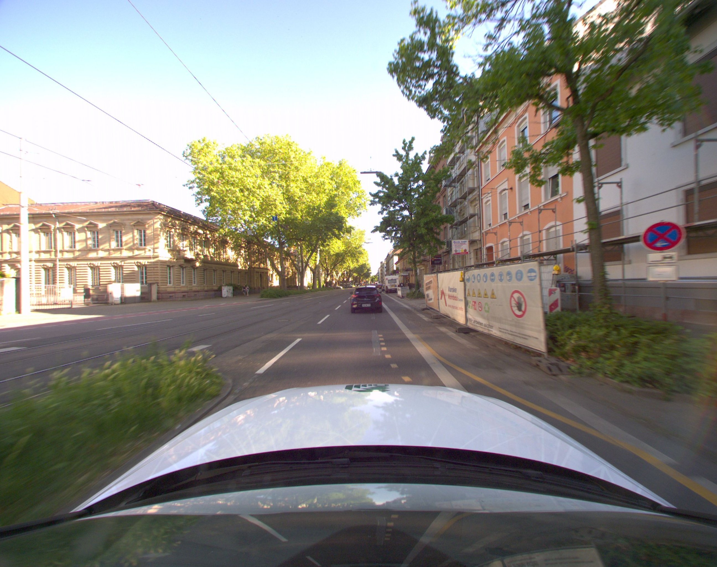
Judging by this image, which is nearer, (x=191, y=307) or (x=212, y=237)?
(x=191, y=307)

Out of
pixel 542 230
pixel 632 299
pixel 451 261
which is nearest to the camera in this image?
pixel 632 299

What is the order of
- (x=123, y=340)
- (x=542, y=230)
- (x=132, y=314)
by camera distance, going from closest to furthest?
(x=123, y=340) → (x=542, y=230) → (x=132, y=314)

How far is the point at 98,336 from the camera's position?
9.31 metres

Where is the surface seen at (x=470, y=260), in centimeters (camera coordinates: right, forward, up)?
(936, 2347, 185)

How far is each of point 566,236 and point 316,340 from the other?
38.7ft

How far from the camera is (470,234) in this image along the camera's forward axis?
23.4 meters

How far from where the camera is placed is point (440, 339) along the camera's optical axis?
23.9 feet

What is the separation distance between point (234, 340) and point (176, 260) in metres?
31.7

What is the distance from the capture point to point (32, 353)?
6.97m

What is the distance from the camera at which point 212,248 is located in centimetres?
4137

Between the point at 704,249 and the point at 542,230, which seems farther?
the point at 542,230

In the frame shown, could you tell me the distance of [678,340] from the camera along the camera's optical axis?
3.88 m

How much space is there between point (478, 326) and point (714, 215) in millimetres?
6321

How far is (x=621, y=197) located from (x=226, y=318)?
16.6m

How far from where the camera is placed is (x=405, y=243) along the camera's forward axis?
23.7 meters

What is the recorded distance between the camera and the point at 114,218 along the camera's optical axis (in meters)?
30.3

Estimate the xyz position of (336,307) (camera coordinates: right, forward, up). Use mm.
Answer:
(-1812, 18075, -1702)

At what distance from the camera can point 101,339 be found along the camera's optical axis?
8.66m

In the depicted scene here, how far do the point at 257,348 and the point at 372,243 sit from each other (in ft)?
139

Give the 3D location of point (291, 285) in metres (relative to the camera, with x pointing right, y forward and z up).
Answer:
(-18.97, 71.14, -0.85)

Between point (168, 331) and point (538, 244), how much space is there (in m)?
17.1

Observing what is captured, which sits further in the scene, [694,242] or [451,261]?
[451,261]
